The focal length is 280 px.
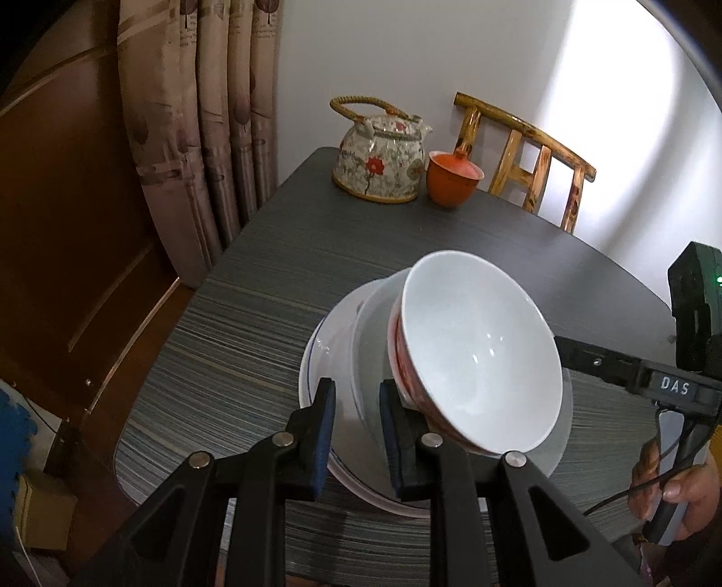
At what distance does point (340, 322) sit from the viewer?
17.8 centimetres

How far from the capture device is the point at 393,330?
116mm

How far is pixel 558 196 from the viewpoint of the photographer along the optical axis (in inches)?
22.20

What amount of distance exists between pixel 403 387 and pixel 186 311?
0.691ft

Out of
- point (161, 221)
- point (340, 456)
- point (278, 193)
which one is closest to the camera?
point (340, 456)

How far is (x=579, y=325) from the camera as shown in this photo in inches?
11.62

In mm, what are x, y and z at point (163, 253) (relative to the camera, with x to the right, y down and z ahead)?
(-611, -179, 710)

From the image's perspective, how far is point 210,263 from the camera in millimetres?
728

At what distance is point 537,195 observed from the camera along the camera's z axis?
1.731 feet

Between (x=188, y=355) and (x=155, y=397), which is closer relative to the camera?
(x=155, y=397)

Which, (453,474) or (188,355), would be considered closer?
(453,474)

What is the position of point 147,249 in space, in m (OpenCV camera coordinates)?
(-0.621, -0.183, 0.640)

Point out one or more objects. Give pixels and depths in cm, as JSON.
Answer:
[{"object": "bowl", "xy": [478, 361], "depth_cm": 14.2}]

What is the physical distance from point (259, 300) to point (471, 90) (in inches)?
26.03

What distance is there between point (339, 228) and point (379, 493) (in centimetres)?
27.6

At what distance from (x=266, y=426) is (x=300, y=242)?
195 millimetres

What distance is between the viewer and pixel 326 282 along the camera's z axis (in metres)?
0.264

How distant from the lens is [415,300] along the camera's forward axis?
13.0 centimetres
